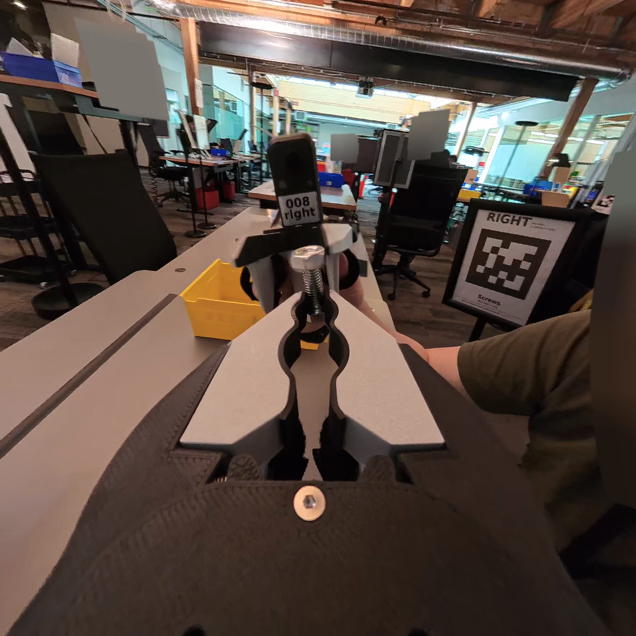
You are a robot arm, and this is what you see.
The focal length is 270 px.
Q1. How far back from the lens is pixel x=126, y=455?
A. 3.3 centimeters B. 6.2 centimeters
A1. B. 6.2 centimeters

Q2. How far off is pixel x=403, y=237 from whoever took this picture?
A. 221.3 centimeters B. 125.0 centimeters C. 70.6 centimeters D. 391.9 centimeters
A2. A. 221.3 centimeters

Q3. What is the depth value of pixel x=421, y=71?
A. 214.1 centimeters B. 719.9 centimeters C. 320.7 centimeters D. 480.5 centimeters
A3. D. 480.5 centimeters

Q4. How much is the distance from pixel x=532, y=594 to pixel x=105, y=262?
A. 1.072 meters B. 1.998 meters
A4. A. 1.072 meters

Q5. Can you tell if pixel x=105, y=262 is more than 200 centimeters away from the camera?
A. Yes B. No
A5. B. No

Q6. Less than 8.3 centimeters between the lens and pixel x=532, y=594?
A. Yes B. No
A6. A. Yes

